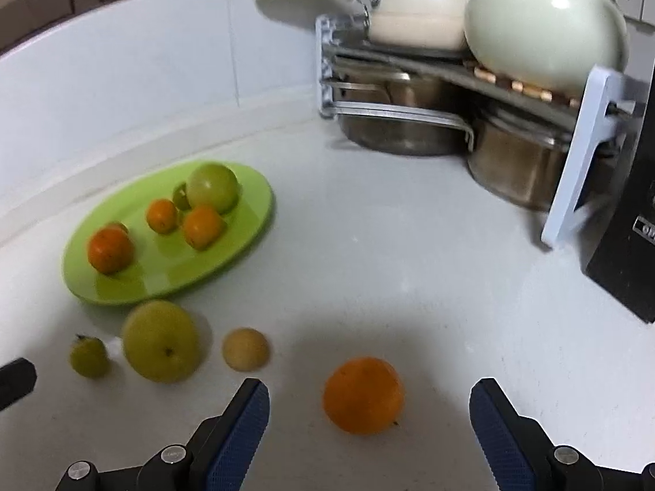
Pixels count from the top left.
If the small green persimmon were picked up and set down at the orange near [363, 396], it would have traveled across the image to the right.
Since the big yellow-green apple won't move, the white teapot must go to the left in the image to meet it.
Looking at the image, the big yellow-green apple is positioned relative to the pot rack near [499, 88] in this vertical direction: down.
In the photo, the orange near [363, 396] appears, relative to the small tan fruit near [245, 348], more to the right.
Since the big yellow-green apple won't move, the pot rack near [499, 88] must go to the left in the image to meet it.
